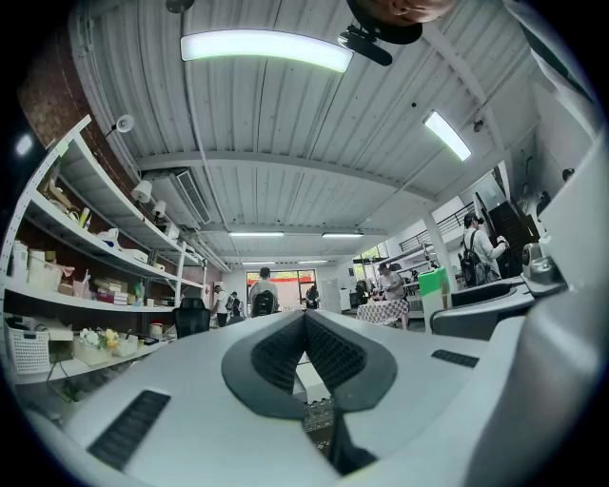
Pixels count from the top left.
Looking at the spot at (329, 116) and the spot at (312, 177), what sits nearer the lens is the spot at (329, 116).
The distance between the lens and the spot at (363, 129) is 1.48 m.
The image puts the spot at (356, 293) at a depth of 6.94 m.
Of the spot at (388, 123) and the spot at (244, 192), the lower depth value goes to the spot at (388, 123).
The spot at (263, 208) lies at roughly 2.91 m from the camera.
